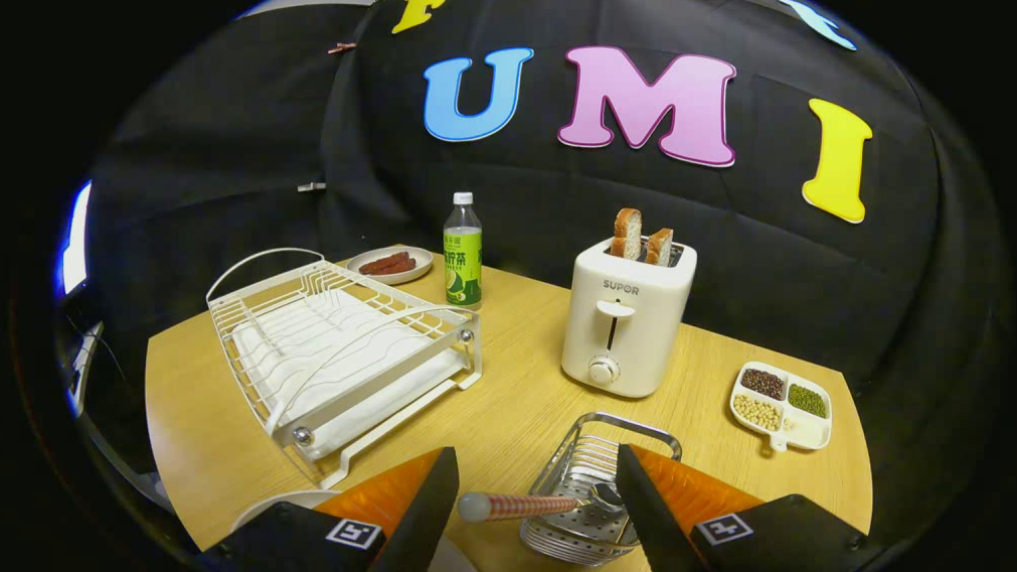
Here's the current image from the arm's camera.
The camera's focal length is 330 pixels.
If an outpainting tool extended the scene outward past the white toaster located at (629, 295), away from the green-labelled bottle located at (464, 253), which border would grow, right or left? -> Right
For a time-of-flight sensor at the lens, would the green-labelled bottle located at (464, 253) or the white toaster located at (629, 295) return its echo earlier? Answer the green-labelled bottle located at (464, 253) or the white toaster located at (629, 295). -> The white toaster
With pixel x growing to the right, is the x of the green-labelled bottle located at (464, 253) minus the x of the white toaster located at (629, 295) negative or positive? -> Negative
